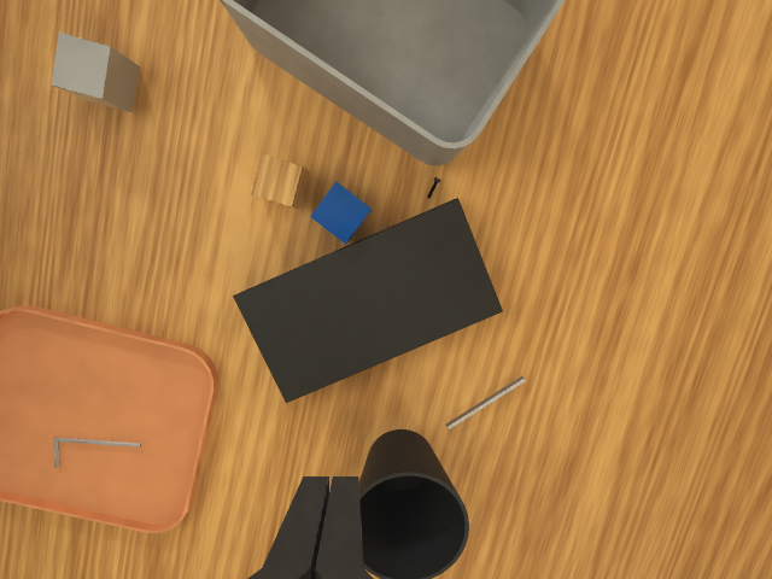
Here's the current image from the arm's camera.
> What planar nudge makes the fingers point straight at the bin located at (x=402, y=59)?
The gripper is lined up with the bin located at (x=402, y=59) once it moves 2.8 cm right and 18.6 cm up.
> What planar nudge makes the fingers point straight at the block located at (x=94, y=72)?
The gripper is lined up with the block located at (x=94, y=72) once it moves 19.8 cm left and 16.3 cm up.
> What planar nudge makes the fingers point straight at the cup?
The gripper is lined up with the cup once it moves 3.5 cm right and 19.8 cm down.
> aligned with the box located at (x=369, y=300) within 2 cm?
Yes.
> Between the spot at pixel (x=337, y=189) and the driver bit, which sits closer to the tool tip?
Of the spot at pixel (x=337, y=189) and the driver bit, the fingers are closer to the spot at pixel (x=337, y=189).
